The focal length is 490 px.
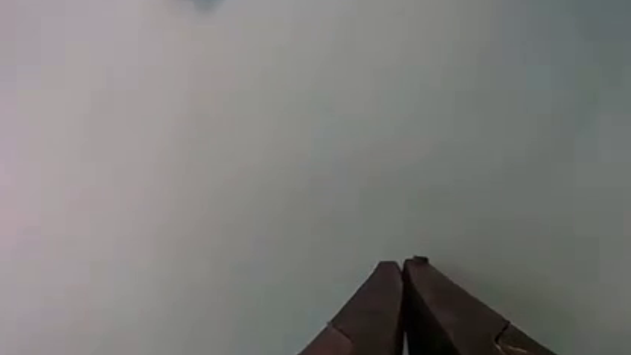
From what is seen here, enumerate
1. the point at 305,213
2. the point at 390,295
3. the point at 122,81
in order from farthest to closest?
1. the point at 122,81
2. the point at 305,213
3. the point at 390,295

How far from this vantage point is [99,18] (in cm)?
13.7

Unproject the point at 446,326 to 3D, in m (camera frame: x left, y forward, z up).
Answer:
(-0.020, 0.072, -0.022)

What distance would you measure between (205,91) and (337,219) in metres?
0.046

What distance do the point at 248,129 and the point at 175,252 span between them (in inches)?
1.33

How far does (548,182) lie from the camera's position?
94 millimetres

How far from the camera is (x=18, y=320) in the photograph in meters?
0.131

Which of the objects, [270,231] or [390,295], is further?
[270,231]

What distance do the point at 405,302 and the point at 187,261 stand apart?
0.055 m

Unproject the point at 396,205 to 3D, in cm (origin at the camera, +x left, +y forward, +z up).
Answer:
(-1.7, 10.3, -0.6)

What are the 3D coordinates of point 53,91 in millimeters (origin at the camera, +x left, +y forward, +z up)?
(70, 139, 23)

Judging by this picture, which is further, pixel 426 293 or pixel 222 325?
pixel 222 325

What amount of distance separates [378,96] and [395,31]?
15 mm

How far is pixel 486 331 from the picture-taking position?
68 millimetres

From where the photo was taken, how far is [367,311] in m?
0.077

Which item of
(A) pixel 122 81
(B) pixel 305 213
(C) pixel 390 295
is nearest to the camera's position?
(C) pixel 390 295

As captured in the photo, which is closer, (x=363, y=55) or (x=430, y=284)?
(x=430, y=284)

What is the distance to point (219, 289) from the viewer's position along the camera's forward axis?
0.373 feet

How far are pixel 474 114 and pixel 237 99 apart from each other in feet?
0.181

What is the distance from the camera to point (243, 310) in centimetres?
11.1

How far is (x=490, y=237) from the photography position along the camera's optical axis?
9.6 cm

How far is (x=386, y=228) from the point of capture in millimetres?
103

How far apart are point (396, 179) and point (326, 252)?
0.022 m
